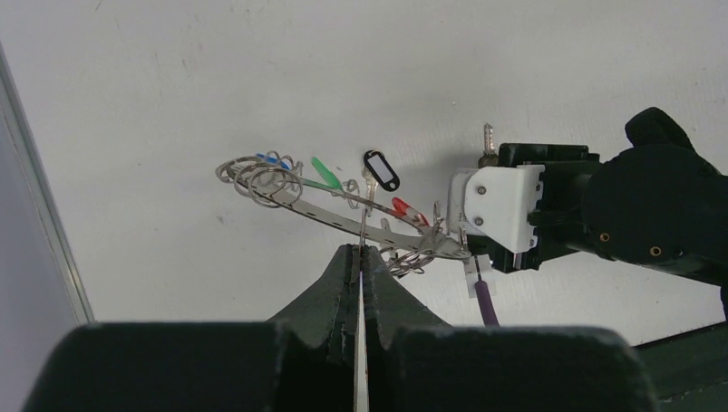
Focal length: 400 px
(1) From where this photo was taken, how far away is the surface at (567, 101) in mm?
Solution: 404
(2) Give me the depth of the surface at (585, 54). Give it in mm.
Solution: 400
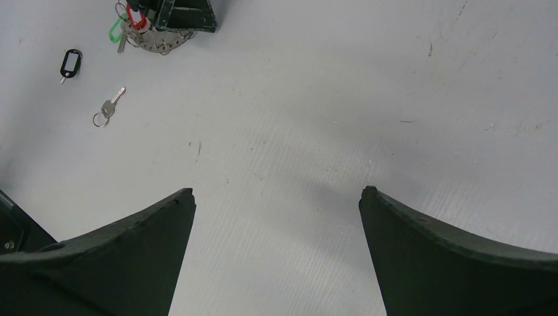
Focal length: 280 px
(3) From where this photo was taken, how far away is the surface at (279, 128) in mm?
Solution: 308
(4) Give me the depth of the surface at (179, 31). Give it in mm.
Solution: 350
